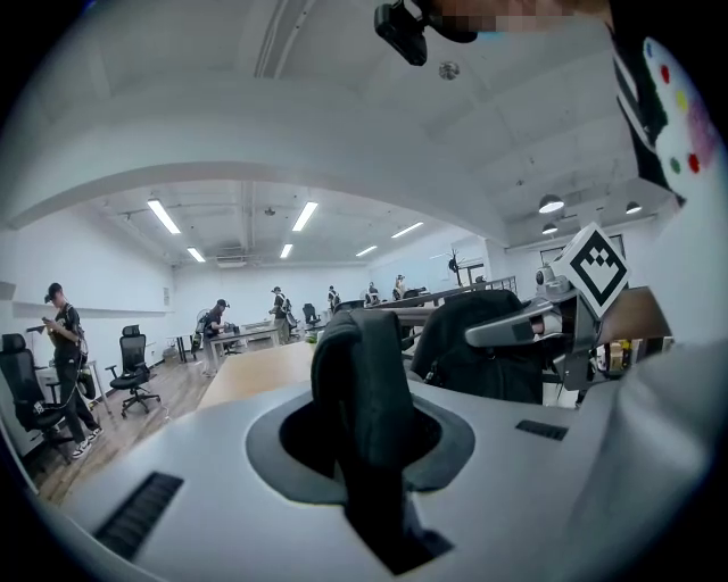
3 metres: is the spot at (224,260) farther than that from the camera? Yes.
When you look at this picture and think about how far things are from the camera, which would you say is nearer, the spot at (416,176) or the spot at (428,140)? spot at (416,176)
Depth check: which is nearer the camera, the spot at (429,171) or the spot at (283,263)? spot at (429,171)
